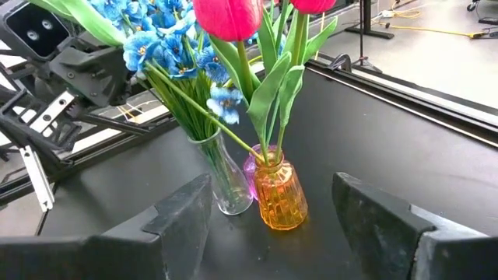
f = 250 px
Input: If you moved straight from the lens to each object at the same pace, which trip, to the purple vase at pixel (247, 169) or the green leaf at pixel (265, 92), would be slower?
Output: the purple vase
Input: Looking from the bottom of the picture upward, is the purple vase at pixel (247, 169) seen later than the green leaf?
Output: no
